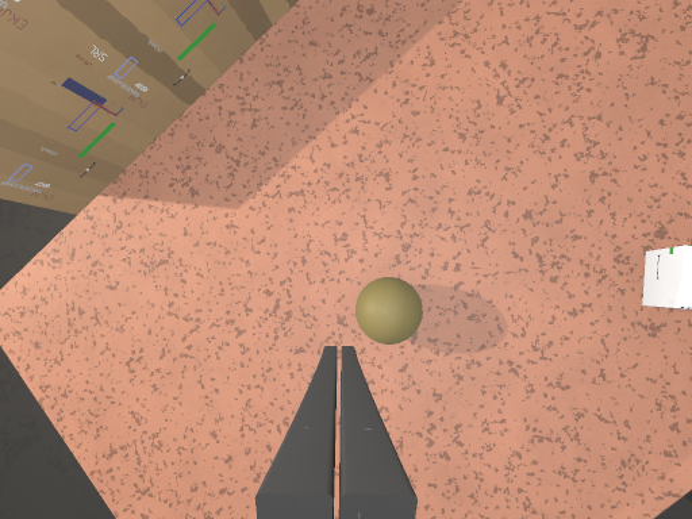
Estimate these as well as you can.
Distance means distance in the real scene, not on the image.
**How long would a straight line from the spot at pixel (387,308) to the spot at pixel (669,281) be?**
Approx. 21.0 centimetres.

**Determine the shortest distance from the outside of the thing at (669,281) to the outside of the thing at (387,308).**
Approx. 17.9 centimetres.

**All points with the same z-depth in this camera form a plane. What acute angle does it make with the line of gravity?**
Approx. 79 degrees.

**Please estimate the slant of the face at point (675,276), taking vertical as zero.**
Approx. 0 degrees.

